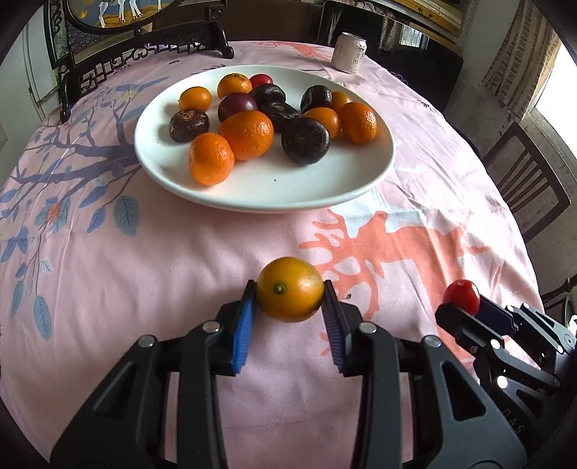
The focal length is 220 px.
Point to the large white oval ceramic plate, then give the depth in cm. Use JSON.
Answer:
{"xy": [274, 195], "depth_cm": 16.5}

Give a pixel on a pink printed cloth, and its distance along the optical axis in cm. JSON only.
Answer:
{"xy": [415, 202], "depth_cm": 19.3}

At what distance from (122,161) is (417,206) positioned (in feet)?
0.983

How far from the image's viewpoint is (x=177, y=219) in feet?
0.495

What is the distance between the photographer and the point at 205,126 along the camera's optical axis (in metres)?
0.182

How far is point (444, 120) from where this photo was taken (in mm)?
324

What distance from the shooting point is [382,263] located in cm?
15.7

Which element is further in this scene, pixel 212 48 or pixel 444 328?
pixel 212 48

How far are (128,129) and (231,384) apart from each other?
11.09 inches

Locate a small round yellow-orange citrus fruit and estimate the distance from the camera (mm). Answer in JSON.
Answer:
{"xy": [289, 289], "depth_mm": 100}

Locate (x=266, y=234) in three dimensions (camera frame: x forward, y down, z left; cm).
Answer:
(15.5, 0.4, 1.5)

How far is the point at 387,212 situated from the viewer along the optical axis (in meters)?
0.181

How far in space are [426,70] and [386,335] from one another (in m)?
1.506

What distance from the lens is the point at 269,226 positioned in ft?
0.520

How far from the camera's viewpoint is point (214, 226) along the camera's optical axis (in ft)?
0.501

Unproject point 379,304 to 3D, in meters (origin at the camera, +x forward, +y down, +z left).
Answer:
(0.140, 0.052, -0.063)

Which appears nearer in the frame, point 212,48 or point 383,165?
point 383,165

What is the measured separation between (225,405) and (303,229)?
0.428 feet

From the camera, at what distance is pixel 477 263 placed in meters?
0.164

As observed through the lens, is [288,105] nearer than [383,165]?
No
